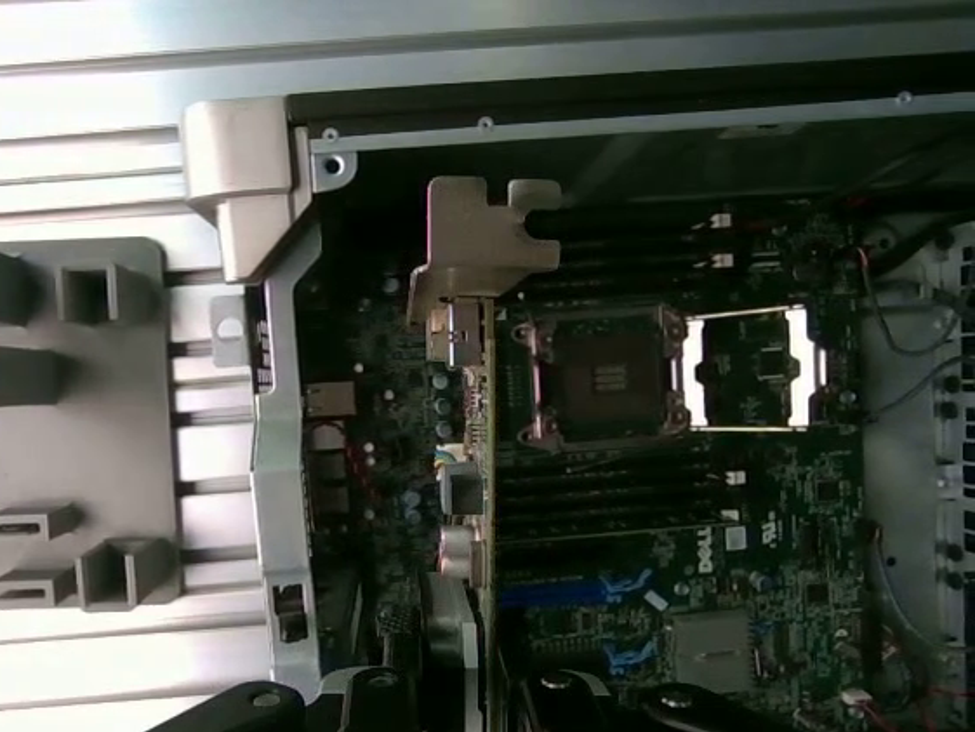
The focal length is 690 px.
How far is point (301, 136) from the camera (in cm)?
21.8
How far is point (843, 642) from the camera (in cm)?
38.9
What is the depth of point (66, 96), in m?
0.377
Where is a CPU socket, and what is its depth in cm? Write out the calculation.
Position in the image: (605, 369)
Edges: (531, 382), (680, 374)
Size in pixels = sqrt((680 - 531)**2 + (382 - 374)**2) = 149 px
True size ~ 8.2 cm
Depth = focal length * true size / size in pixels = 690 * 8.2 / 149 = 38.0 cm
